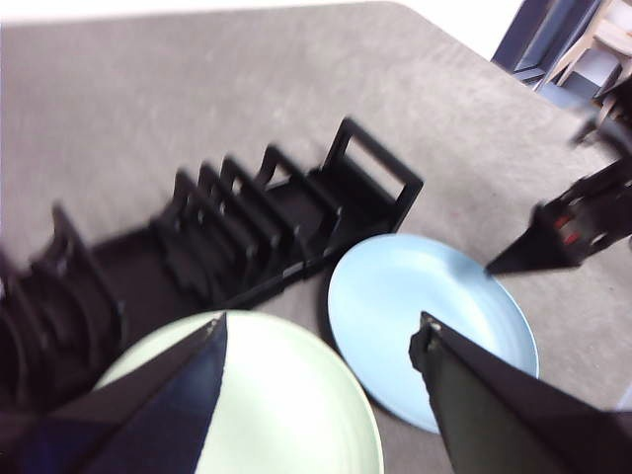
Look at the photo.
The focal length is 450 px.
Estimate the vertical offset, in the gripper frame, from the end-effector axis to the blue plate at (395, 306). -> 0.144 meters down.
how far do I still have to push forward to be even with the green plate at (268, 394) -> 0.166 meters.
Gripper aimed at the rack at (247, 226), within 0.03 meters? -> No.
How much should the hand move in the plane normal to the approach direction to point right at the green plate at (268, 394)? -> 0.042 meters left, then 0.162 meters down.
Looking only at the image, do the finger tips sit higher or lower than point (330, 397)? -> Higher.
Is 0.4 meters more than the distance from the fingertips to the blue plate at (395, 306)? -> Yes.
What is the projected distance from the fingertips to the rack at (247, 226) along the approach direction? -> 0.234 meters.
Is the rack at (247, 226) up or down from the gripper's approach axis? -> Down.
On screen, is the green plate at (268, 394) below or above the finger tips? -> Below.
